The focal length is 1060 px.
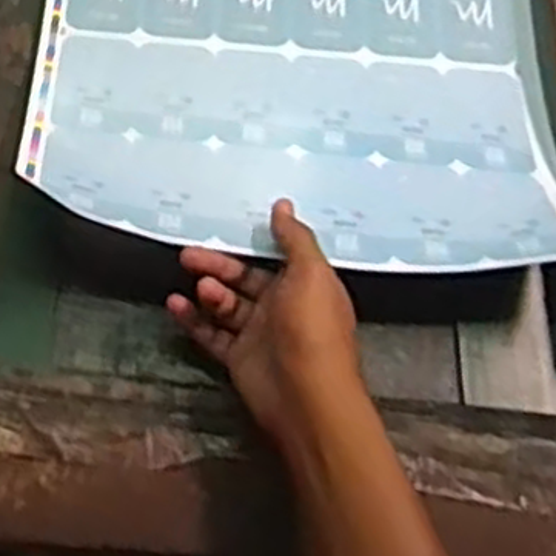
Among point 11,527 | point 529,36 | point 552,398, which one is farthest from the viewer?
point 529,36

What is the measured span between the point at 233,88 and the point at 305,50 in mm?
68

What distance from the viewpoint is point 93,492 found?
2.011ft

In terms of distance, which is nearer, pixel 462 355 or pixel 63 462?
pixel 63 462

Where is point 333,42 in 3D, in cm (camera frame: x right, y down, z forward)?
(4.1, -17.2, 77.7)

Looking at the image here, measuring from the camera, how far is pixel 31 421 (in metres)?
0.625

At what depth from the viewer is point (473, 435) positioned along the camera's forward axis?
2.172 ft

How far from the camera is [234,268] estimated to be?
25.07 inches

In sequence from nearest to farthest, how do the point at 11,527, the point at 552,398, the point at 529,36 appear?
the point at 11,527, the point at 552,398, the point at 529,36

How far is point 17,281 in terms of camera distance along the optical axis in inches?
26.73

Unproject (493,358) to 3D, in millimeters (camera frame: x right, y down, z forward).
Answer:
(134, 49, 707)

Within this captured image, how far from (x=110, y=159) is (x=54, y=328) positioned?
11.3cm

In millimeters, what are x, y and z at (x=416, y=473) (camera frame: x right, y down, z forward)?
(79, 113, 654)

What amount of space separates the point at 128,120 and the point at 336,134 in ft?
0.464

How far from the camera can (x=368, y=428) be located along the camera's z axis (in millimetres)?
573

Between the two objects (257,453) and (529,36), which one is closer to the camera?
(257,453)

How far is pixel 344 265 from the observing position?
2.132 feet

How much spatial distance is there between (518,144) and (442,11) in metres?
0.127

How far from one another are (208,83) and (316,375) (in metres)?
0.250

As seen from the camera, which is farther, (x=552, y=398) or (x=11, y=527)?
(x=552, y=398)

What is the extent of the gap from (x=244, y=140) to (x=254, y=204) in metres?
0.061

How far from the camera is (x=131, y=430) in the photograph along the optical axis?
630 millimetres

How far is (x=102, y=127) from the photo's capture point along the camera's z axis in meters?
0.691
